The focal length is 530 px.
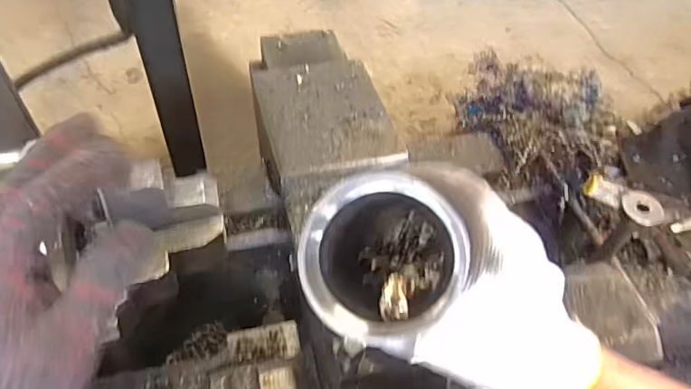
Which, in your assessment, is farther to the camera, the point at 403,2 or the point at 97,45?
the point at 403,2

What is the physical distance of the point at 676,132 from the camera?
75.0 cm

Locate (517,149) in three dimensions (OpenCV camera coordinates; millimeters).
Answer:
(271, -70, 828)

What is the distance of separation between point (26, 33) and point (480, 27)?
1902 mm

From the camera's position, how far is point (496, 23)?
2.392 m

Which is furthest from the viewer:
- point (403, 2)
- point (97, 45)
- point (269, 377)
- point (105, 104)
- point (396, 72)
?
point (403, 2)

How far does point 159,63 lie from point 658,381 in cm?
93.6

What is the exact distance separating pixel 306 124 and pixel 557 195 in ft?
1.292

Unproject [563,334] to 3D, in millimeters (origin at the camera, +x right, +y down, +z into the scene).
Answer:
(126, 80, 303)

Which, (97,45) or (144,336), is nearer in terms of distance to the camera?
(144,336)

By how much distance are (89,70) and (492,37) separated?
1681mm

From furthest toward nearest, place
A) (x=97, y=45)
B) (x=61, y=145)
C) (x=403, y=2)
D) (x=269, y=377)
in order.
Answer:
1. (x=403, y=2)
2. (x=97, y=45)
3. (x=269, y=377)
4. (x=61, y=145)

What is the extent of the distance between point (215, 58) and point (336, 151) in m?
1.728

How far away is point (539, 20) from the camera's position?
234.9 centimetres

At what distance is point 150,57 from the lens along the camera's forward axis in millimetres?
982

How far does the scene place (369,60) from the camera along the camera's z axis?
7.648 feet

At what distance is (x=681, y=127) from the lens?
0.747 m

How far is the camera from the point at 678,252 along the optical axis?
714 mm

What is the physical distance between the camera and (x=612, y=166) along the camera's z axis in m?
0.779

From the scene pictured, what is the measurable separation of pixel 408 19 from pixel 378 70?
13.03 inches

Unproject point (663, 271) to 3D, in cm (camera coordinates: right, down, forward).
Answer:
(43.1, 10.5, 71.3)

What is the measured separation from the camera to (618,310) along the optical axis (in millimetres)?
556

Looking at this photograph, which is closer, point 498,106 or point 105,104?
point 498,106
